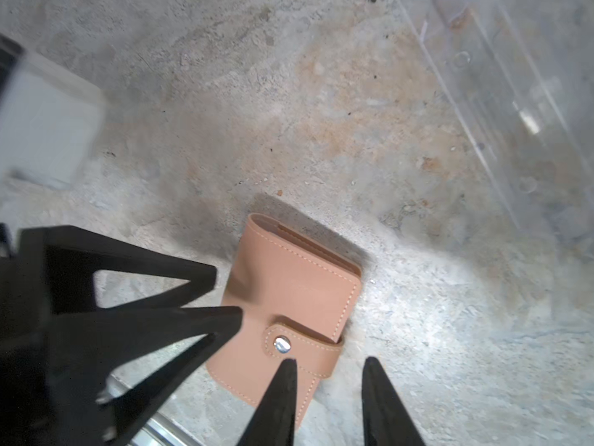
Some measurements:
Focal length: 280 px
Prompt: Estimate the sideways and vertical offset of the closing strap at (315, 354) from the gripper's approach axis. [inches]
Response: left: 0.2, down: 2.2

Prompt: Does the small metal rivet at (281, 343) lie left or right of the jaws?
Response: left

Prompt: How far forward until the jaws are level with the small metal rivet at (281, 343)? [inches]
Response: 2.2

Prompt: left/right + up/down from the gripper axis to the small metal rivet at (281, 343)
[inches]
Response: left: 1.0, down: 2.1

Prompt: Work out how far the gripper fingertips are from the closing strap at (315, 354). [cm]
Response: 7.6

